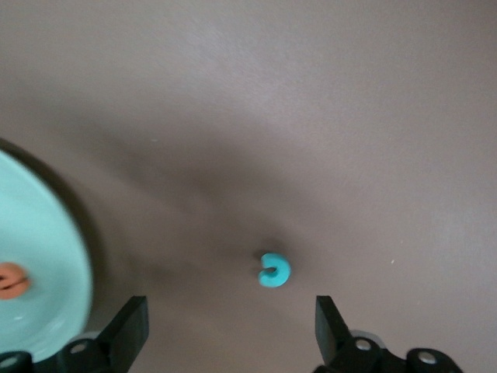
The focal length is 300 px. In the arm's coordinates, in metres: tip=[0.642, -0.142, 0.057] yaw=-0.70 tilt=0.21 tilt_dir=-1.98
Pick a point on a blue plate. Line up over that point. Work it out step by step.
Blue plate: pixel (40, 236)
Where the gripper would land: (231, 248)
Gap right in the image ≈ -0.133 m
Gap up in the image ≈ 0.018 m
Image right, in the arm's axes = (cos(yaw), sin(yaw)) = (cos(-0.70), sin(-0.70)) = (0.765, -0.644)
Image up, in the arm's axes = (-sin(yaw), cos(yaw)) = (0.644, 0.765)
Move = gap right × image right + gap up × image up = -0.133 × (0.765, -0.644) + 0.018 × (0.644, 0.765) = (-0.090, 0.099) m
Target = tip + move = (0.642, -0.142) + (-0.090, 0.099) = (0.552, -0.043) m
Distance to move = √((-0.090)² + 0.099²) = 0.134 m
Lined up already (within 0.02 m)? 0.134 ≥ 0.02, so no
